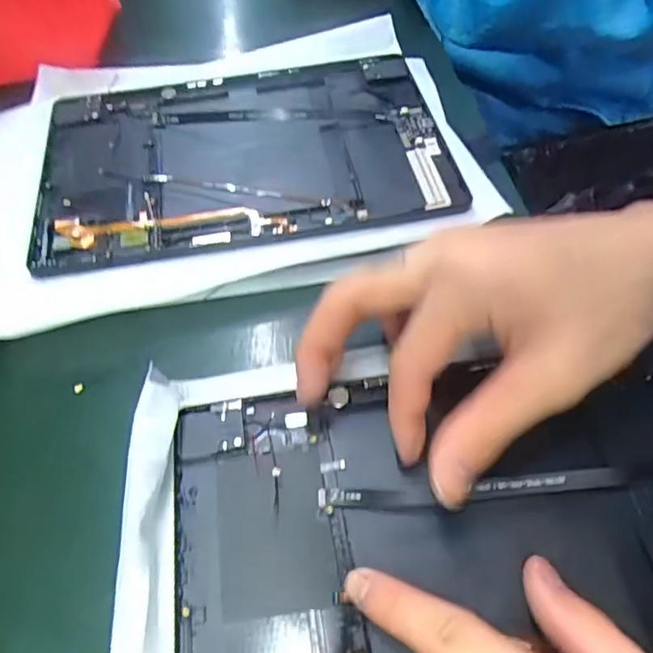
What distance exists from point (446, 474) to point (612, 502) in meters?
0.077

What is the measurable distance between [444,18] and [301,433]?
0.382 meters

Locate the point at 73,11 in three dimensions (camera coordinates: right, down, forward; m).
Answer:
(-0.180, -0.224, 0.406)

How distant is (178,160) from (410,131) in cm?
14.3

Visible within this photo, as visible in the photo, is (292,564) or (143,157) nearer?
(292,564)

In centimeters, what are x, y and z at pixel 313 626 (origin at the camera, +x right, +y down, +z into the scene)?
(-0.5, 11.0, 20.9)

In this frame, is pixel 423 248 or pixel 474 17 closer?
pixel 423 248

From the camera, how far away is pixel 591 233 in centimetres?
21.6

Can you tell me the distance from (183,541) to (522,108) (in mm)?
576

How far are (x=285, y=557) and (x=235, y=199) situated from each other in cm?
18.9

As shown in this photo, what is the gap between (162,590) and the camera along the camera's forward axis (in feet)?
0.697

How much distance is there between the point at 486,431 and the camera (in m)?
0.208

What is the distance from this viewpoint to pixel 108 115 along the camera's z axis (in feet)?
1.198

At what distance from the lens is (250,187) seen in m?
0.326

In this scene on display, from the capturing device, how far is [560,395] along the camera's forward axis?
8.06 inches

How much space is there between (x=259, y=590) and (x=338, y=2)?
0.553 meters

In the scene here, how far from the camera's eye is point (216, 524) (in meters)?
0.234

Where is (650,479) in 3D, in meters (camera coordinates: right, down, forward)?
(0.133, 0.063, 0.234)

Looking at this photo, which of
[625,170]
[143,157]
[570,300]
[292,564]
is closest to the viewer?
[570,300]

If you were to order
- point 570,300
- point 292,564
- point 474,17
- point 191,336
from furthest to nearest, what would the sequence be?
point 474,17 → point 191,336 → point 292,564 → point 570,300

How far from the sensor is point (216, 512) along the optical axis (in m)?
0.236

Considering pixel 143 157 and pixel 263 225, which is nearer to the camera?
pixel 263 225

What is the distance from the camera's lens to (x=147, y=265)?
296 mm
